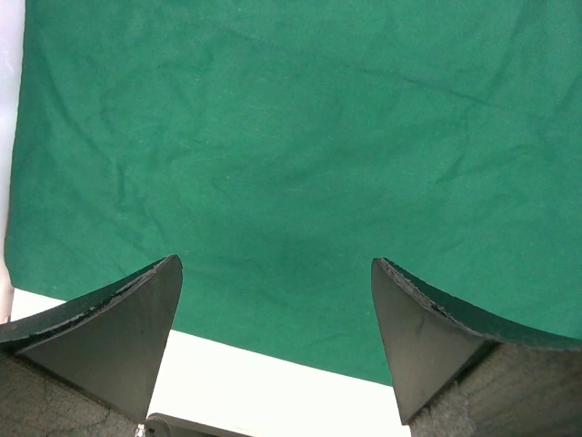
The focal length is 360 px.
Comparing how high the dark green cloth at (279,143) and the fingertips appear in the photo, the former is higher.
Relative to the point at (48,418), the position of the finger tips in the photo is higher.
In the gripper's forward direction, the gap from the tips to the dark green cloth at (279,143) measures 18.3 cm.
